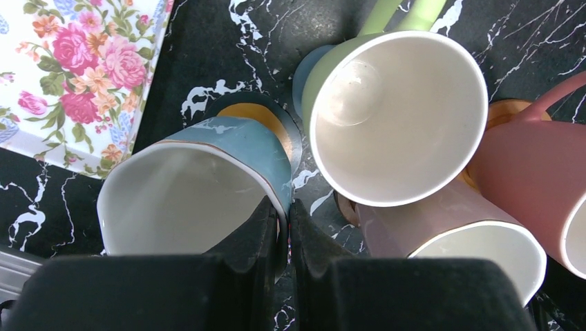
point (422, 184) depth (from camera) - 15.3 centimetres
sensor-to-point (224, 309) distance - 4.1 centimetres
point (414, 113) observed depth - 18.2 centimetres
depth reading for point (533, 137) - 19.3 centimetres
